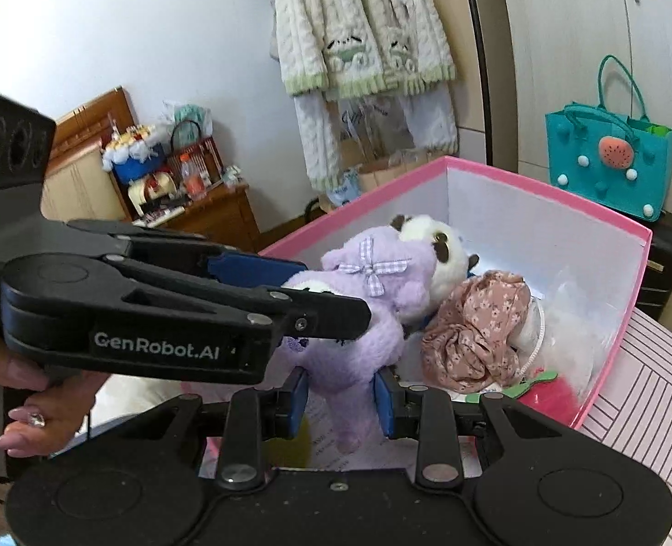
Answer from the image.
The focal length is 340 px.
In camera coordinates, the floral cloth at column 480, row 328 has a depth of 0.192 meters.
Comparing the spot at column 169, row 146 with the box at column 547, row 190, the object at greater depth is the spot at column 169, row 146.
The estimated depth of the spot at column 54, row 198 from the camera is 0.992 meters.
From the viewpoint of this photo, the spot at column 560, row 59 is 0.617 meters away.
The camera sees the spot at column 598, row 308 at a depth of 0.227 meters.
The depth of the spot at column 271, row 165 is 1.540 meters.
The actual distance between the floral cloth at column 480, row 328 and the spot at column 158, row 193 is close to 1.253 meters.
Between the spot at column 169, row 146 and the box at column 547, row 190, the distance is 1.336 meters.
